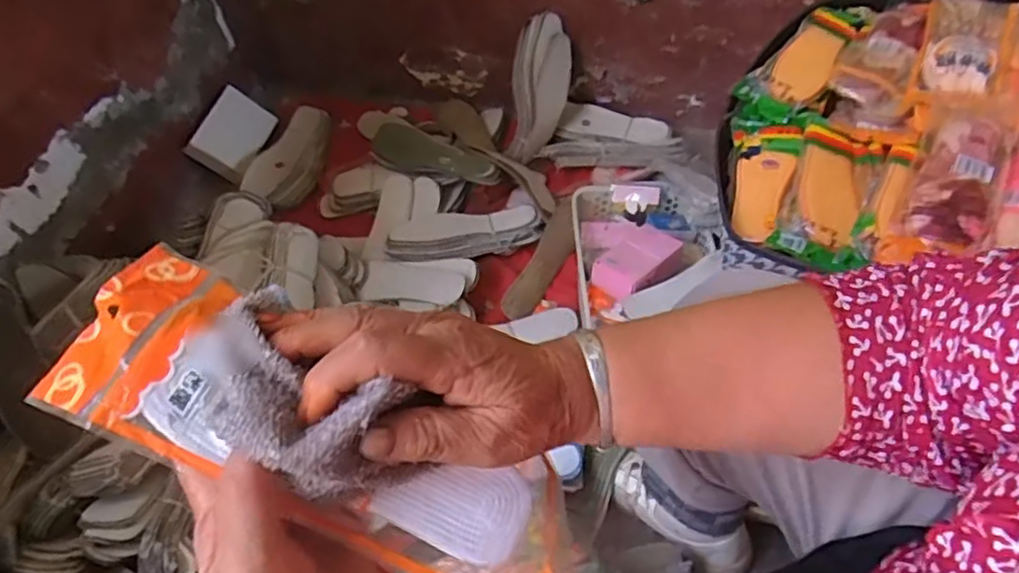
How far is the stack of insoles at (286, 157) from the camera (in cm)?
118.5
